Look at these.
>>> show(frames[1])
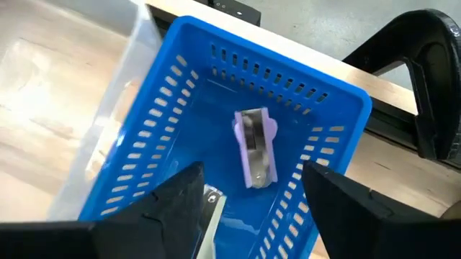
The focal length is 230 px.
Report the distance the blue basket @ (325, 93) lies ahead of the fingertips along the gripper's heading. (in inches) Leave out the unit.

1.3

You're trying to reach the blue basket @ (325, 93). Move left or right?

right

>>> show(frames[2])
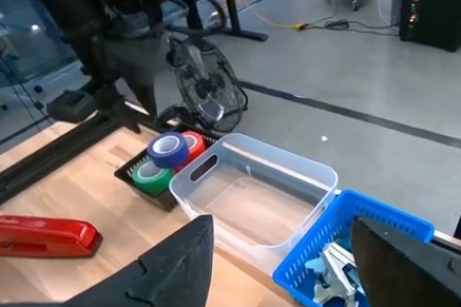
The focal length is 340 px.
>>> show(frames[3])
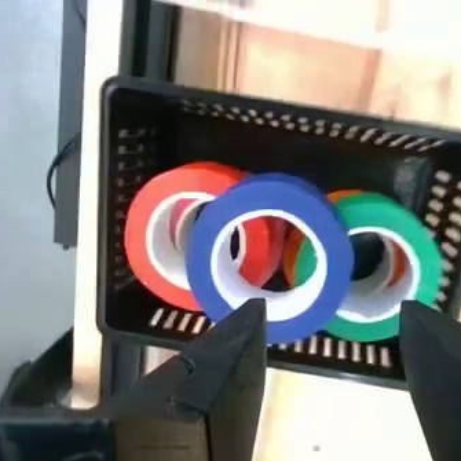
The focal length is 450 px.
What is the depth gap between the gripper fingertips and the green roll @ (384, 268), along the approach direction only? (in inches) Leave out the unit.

4.0

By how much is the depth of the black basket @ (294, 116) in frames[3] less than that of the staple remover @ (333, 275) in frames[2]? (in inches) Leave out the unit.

7.7

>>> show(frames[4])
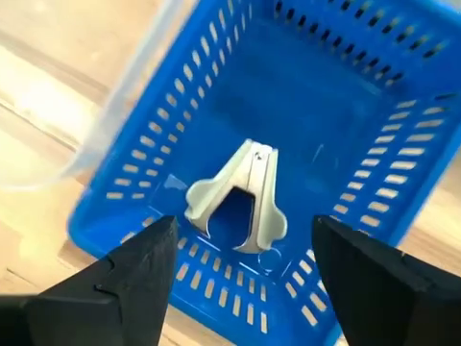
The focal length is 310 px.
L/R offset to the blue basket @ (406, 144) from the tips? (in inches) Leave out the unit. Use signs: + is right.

+2.9

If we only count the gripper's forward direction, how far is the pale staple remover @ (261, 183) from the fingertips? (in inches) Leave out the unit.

1.8

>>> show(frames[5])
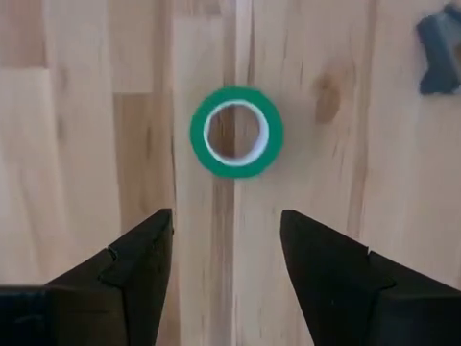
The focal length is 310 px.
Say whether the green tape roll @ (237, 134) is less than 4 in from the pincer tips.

Nope.

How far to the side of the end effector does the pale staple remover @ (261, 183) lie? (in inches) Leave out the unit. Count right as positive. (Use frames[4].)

+0.4

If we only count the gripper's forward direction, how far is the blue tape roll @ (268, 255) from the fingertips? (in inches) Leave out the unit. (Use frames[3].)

3.1

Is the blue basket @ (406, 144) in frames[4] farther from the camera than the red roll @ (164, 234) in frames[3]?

Nope.

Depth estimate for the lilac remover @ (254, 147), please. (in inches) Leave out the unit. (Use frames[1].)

6.0

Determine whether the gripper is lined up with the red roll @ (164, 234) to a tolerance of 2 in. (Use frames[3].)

Nope.

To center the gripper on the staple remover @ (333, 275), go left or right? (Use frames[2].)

right

